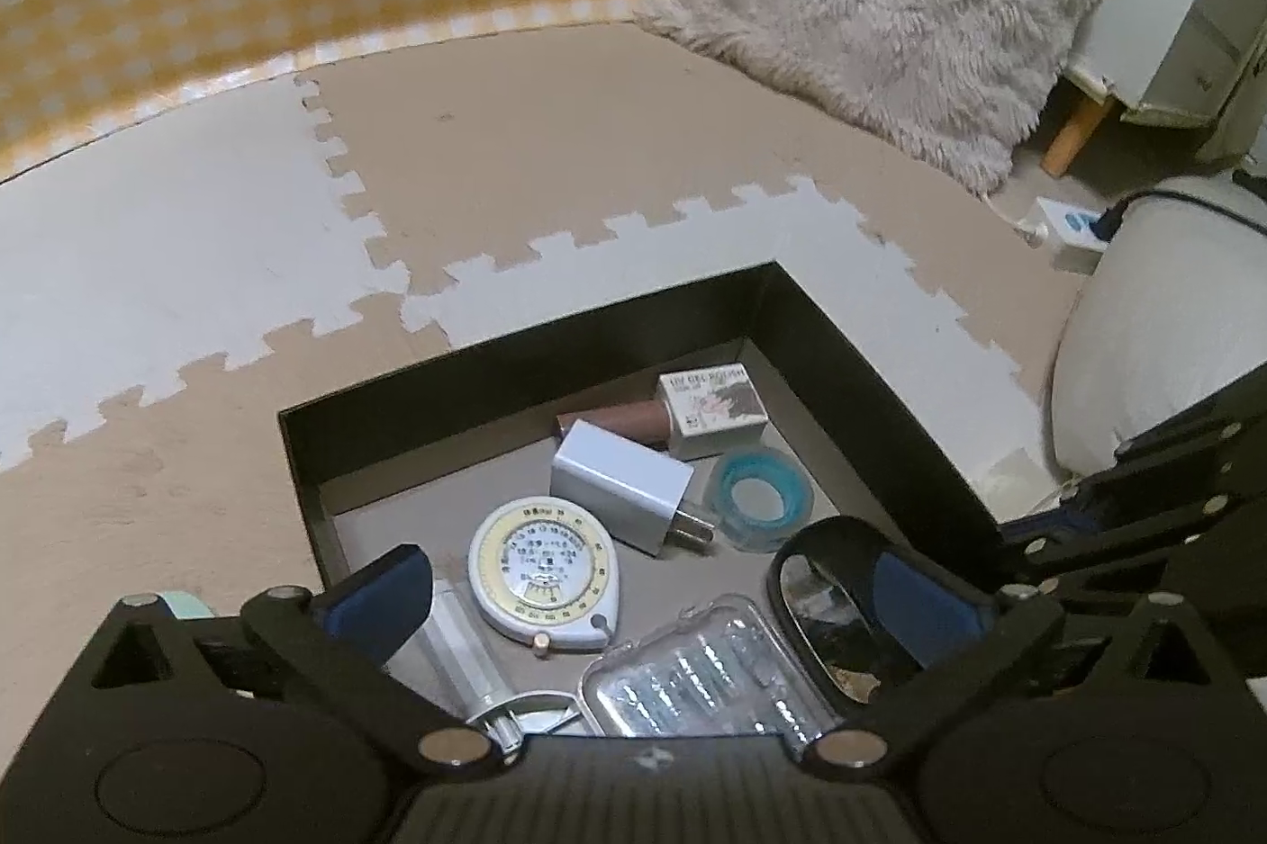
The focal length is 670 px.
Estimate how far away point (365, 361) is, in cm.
28.3
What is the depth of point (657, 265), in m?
0.355
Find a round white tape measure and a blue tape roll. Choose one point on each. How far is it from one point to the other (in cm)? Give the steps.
Round white tape measure: pixel (542, 556), depth: about 22.1 cm
Blue tape roll: pixel (772, 467), depth: about 27.3 cm
Offset across the image: about 9.0 cm
Depth offset = 27.3 - 22.1 = 5.2 cm
Straight-line distance = sqrt(offset across the image^2 + depth offset^2) = sqrt(9.0^2 + 5.2^2) = 10.4 cm
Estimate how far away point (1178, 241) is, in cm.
32.5
